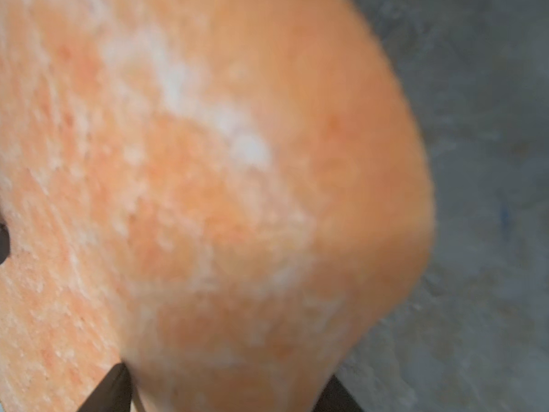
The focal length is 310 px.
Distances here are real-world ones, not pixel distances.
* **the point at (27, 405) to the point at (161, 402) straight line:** 9.2 cm.
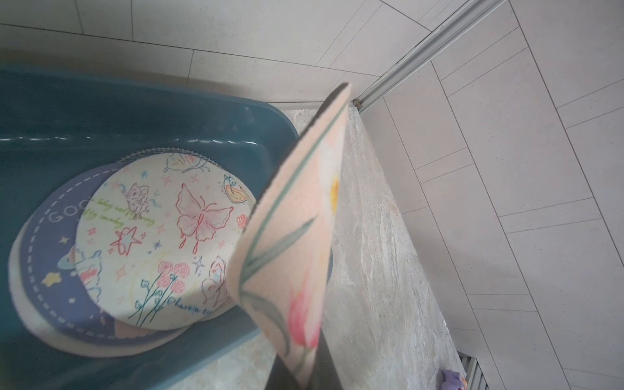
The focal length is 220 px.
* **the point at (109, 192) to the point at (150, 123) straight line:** 8.2 cm.
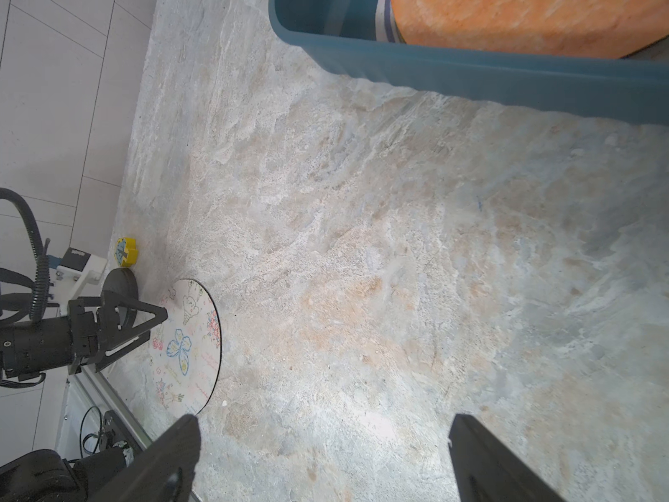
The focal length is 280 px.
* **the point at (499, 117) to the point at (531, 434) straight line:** 20.9 cm.
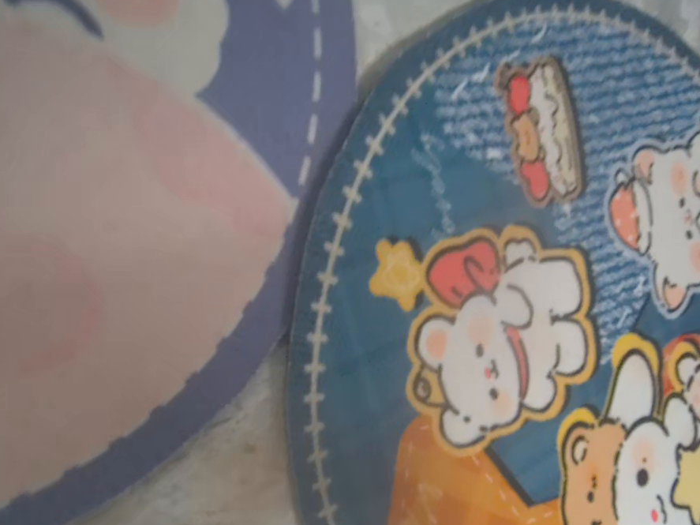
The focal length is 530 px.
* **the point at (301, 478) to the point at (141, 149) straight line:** 6.3 cm.
